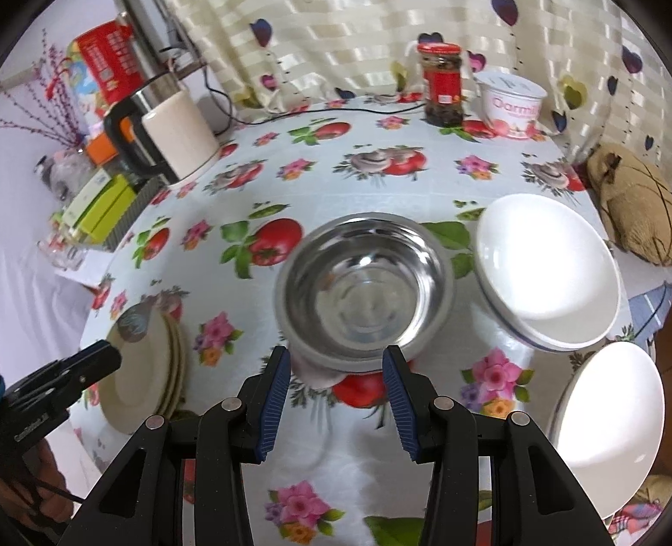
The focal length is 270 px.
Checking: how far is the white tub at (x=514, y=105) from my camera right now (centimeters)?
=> About 25.1 centimeters from the camera.
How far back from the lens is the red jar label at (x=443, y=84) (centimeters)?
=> It's roughly 28.2 centimeters from the lens.
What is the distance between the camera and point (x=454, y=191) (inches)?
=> Roughly 10.2 inches from the viewpoint.
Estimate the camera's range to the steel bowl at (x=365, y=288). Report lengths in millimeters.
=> Estimated at 221 millimeters.
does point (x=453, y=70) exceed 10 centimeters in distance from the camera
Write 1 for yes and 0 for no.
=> 1
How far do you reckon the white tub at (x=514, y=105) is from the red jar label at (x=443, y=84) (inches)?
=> Best guess: 4.1 inches.
